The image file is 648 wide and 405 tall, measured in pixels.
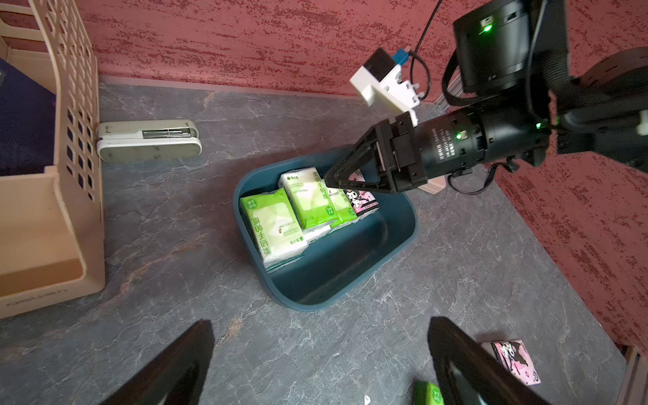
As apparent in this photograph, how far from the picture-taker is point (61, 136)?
186 millimetres

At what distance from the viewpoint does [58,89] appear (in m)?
0.199

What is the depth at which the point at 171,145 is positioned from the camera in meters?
0.285

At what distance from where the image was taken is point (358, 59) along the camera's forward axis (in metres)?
0.509

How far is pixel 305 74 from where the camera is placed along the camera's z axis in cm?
48.7

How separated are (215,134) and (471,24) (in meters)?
0.331

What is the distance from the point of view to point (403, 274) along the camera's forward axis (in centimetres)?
36.4

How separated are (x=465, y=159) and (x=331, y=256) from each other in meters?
0.197

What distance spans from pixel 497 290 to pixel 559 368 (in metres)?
0.146

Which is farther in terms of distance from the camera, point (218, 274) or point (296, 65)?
point (296, 65)

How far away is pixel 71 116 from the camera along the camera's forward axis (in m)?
0.213

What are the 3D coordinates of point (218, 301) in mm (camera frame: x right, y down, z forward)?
(-112, 103, 248)

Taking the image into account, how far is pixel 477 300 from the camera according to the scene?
0.398m

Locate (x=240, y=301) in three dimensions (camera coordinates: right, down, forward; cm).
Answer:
(-9.1, 10.6, 25.7)

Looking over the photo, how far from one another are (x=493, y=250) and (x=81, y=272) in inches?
25.49

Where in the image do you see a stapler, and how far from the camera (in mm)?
(149, 140), 274 mm

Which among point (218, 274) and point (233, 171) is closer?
point (218, 274)

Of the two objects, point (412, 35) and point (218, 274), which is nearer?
point (218, 274)
